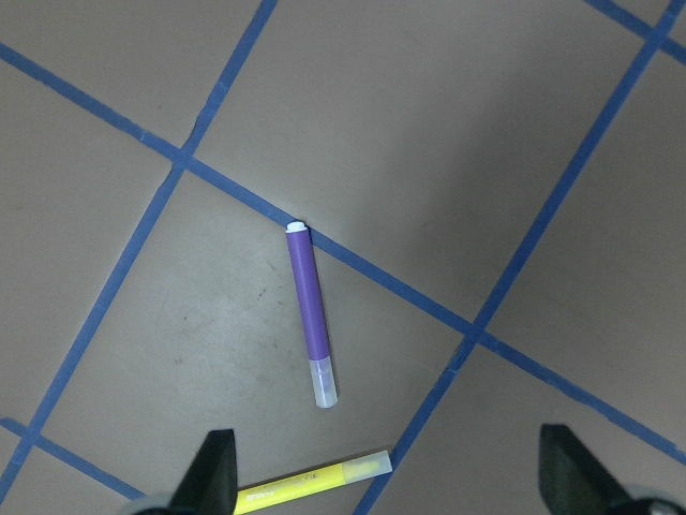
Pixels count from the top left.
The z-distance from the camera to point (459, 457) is 15 inches.
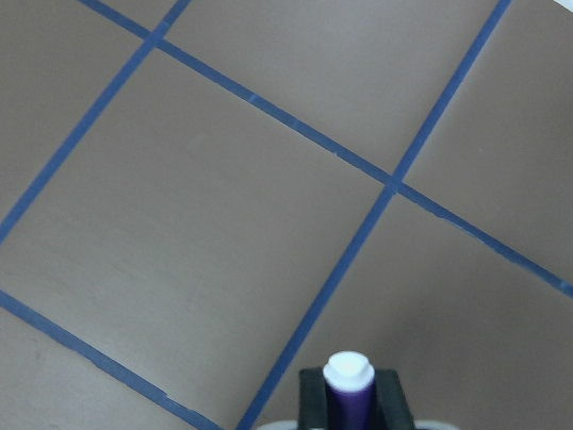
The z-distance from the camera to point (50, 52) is 17 inches.
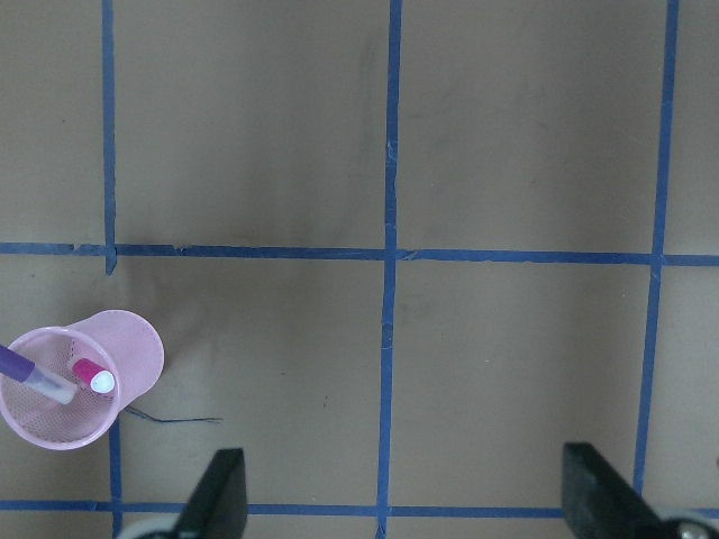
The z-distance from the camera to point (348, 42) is 18 inches.
